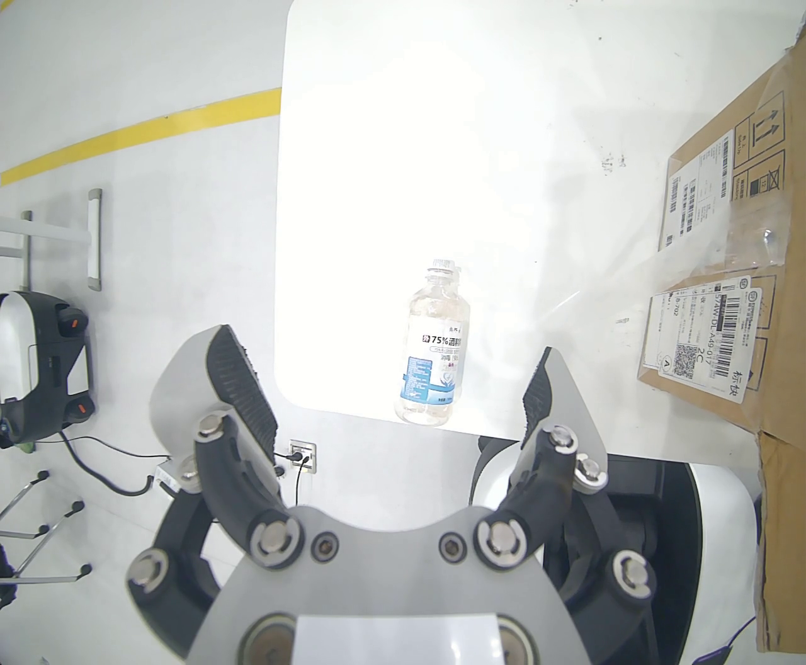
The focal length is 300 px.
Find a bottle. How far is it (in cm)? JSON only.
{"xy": [437, 310], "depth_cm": 31.2}
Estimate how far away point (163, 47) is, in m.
1.177
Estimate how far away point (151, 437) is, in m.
1.337
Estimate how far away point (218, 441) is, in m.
0.079
